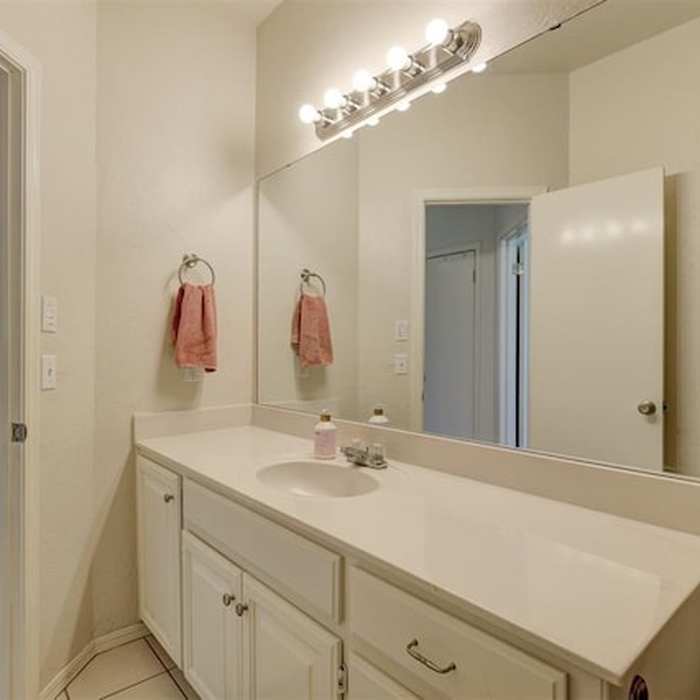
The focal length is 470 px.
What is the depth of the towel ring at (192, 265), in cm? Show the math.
Opposite edges: (176, 271), (214, 271)
True size ~ 15.8 cm
Size in the image = 214 - 176 = 38 px
Depth = focal length * true size / size in the image = 470 * 15.8 / 38 = 195.4 cm
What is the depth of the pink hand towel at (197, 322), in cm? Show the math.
Opposite edges: (194, 284), (194, 368)
True size ~ 34.3 cm
Size in the image = 368 - 284 = 84 px
Depth = focal length * true size / size in the image = 470 * 34.3 / 84 = 191.9 cm
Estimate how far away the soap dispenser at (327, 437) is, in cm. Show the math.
Opposite edges: (325, 410), (325, 460)
True size ~ 16.9 cm
Size in the image = 460 - 410 = 50 px
Depth = focal length * true size / size in the image = 470 * 16.9 / 50 = 158.9 cm
